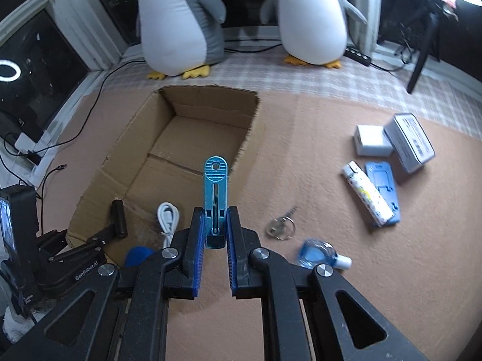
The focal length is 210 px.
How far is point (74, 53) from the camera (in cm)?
49.3
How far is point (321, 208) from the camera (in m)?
0.20
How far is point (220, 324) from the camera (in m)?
0.17
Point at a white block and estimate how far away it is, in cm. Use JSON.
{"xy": [371, 142], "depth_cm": 19.2}
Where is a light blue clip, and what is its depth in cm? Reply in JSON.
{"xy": [216, 169], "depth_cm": 11.3}
